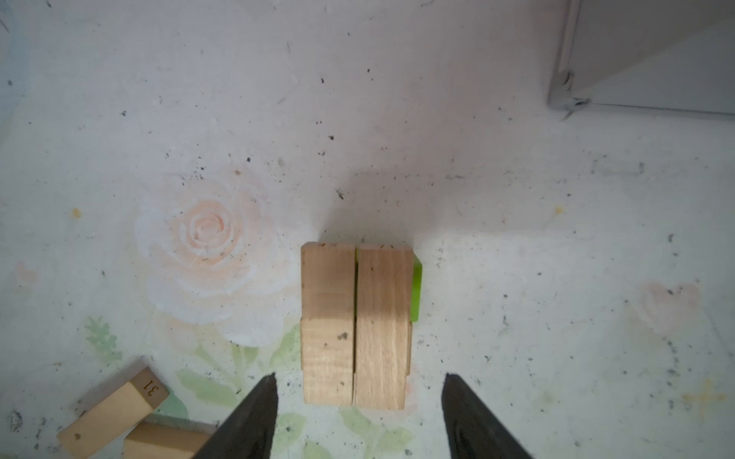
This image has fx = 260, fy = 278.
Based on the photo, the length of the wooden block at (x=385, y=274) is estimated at eight centimetres.
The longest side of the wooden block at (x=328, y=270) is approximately eight centimetres.
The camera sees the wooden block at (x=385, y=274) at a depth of twelve centimetres.
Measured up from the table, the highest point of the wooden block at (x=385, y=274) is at four centimetres.
